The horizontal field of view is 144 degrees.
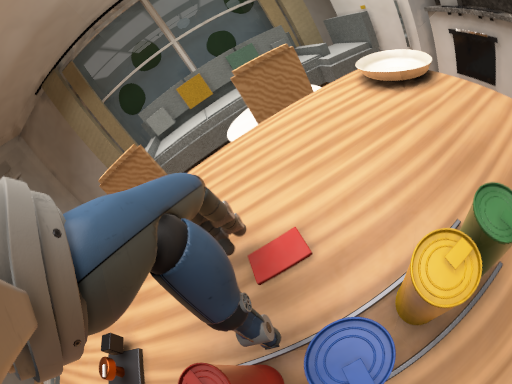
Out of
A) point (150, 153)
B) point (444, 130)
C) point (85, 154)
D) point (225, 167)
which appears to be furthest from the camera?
point (85, 154)

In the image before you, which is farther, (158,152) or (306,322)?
(158,152)

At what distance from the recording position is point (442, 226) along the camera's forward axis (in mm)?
190

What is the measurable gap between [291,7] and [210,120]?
214.5 centimetres

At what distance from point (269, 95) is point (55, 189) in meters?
3.982

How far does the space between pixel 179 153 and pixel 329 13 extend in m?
3.418

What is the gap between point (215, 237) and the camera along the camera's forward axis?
0.966 ft

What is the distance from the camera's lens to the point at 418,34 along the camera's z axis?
45.81 inches

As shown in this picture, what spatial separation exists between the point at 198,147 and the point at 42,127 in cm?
310.8

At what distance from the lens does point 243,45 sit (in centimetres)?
217.9

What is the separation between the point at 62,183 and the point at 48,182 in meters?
0.330

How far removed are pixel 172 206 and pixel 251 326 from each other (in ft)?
0.393

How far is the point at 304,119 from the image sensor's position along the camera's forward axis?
1.817 feet

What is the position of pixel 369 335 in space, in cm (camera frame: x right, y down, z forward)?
(7.5, 9.5, 9.7)

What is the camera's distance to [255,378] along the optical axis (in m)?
0.138

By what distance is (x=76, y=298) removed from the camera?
0.146 feet

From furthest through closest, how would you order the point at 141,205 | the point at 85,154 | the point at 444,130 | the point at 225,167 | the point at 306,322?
the point at 85,154 → the point at 225,167 → the point at 444,130 → the point at 306,322 → the point at 141,205

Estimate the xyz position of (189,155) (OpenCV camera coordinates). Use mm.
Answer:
(-747, -410, 2189)

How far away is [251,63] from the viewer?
966 mm

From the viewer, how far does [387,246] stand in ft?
0.731

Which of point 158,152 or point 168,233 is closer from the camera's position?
point 168,233

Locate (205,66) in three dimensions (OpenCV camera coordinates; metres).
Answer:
(-0.644, -1.599, 2.212)

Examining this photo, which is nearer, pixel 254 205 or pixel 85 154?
pixel 254 205
